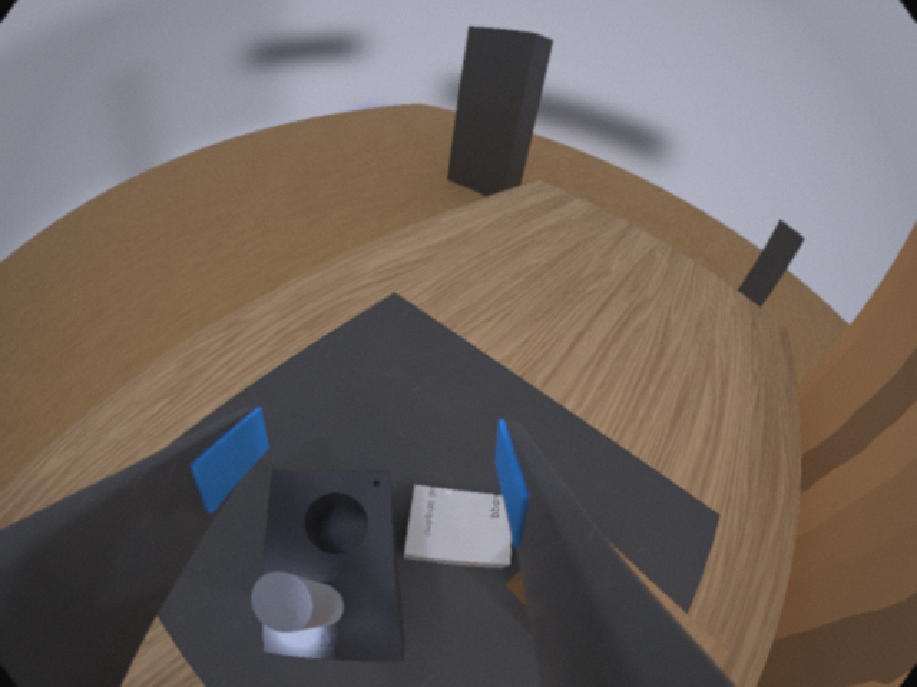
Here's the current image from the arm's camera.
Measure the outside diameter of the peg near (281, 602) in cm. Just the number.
2.2
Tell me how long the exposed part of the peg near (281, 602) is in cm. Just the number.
6.0
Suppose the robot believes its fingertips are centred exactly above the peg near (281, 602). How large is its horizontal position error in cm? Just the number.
6.6
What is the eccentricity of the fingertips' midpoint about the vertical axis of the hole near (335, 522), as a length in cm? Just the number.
2.9
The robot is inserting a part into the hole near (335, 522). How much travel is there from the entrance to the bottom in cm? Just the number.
2.6
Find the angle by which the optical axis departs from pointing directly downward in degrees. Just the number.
44
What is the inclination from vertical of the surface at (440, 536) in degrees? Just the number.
90
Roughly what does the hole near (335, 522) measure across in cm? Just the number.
3.5
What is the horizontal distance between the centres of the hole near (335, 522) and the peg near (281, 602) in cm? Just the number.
4.6
